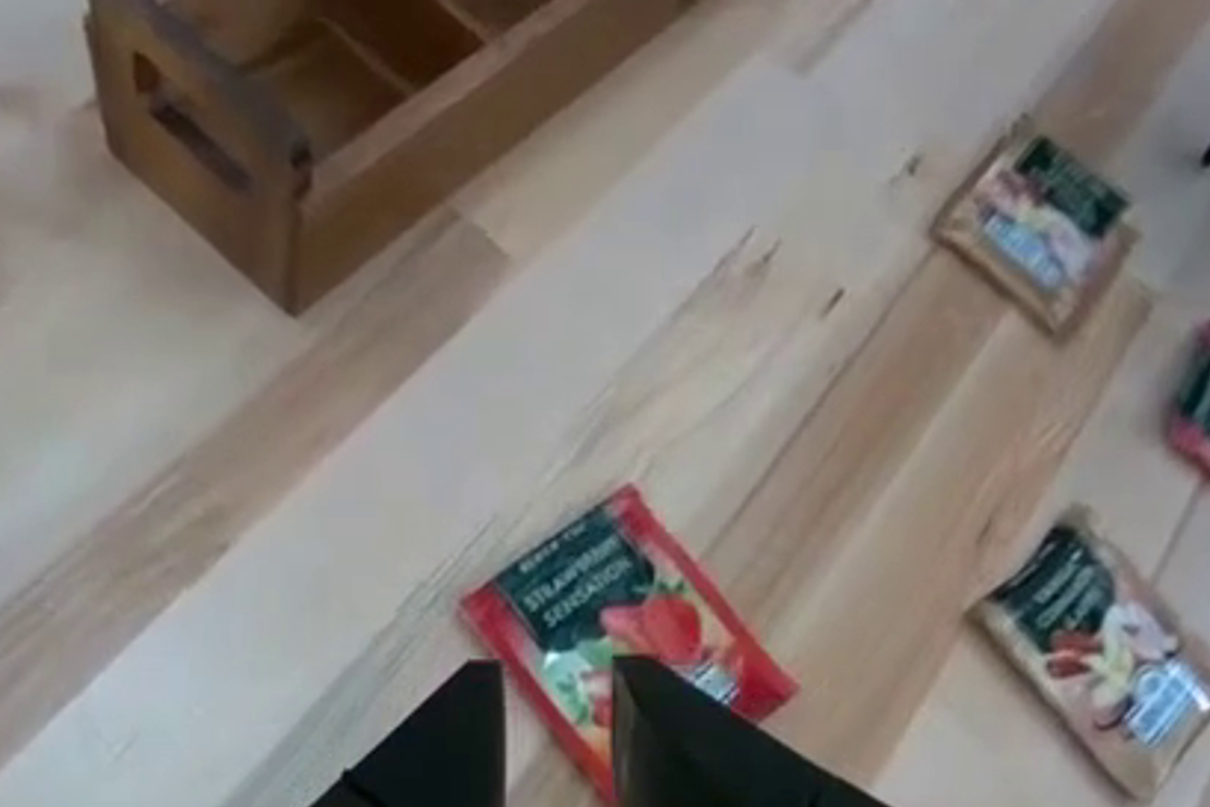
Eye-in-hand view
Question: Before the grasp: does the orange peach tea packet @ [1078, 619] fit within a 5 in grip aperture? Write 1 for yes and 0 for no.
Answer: 1

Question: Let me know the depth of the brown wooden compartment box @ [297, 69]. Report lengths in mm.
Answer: 298 mm

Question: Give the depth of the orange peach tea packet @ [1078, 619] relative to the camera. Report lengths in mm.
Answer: 296 mm

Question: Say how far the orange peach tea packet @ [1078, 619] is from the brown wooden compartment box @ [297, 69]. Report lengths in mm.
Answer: 297 mm

